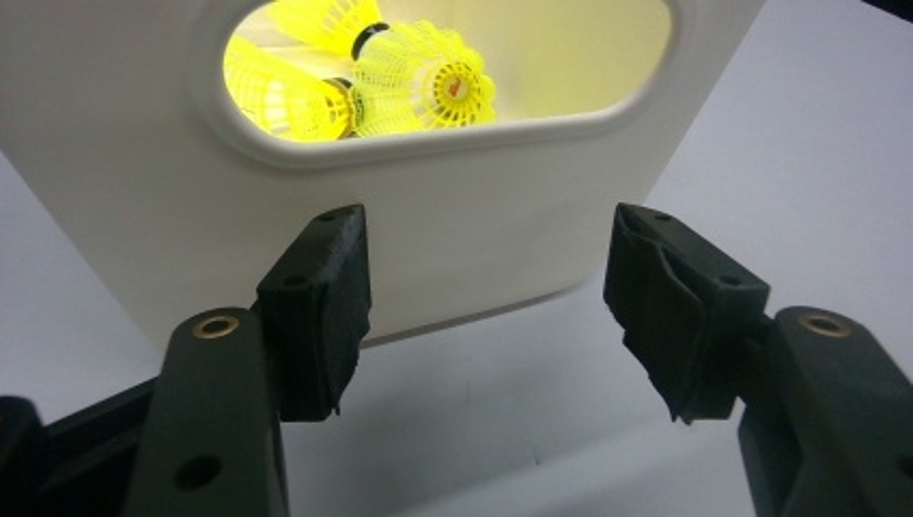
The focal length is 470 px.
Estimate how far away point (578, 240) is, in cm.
15.3
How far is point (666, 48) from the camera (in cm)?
9.9
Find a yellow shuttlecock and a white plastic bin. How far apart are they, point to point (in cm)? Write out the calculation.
Yellow shuttlecock: pixel (296, 104), depth ≈ 20.8 cm
White plastic bin: pixel (181, 197), depth ≈ 9.0 cm
Difference across the image ≈ 6.0 cm
Depth difference = 20.8 - 9.0 = 11.8 cm
Straight-line distance = √(difference across the image² + depth difference²) = √(6.0² + 11.8²) = 13.2 cm
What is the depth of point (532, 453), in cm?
14.1
